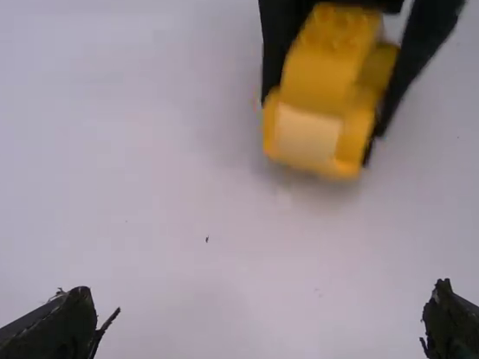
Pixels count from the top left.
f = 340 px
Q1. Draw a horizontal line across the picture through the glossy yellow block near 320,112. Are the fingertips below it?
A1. yes

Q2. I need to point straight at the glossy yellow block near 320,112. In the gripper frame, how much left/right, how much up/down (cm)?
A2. right: 3.0, up: 3.2

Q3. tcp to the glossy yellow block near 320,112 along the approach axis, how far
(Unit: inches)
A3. 3.5

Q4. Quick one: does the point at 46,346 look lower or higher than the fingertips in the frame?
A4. lower

